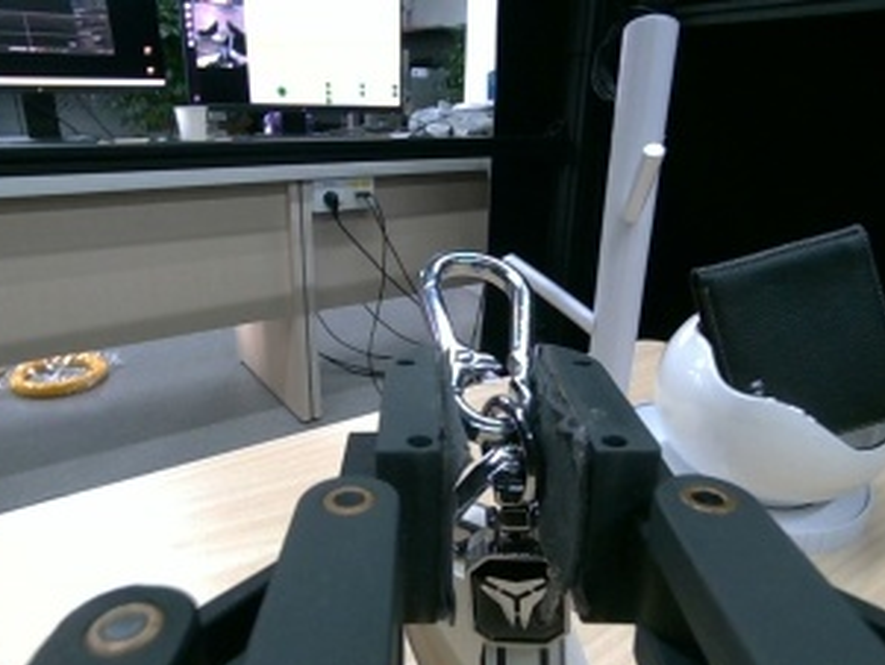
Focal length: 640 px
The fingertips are 18.0cm off the table.
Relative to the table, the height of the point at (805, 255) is 15.7cm.
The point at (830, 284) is 14.2cm above the table.
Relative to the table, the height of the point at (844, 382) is 9.0cm.
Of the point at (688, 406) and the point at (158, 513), the point at (688, 406) is higher.
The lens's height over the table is 22.7cm.
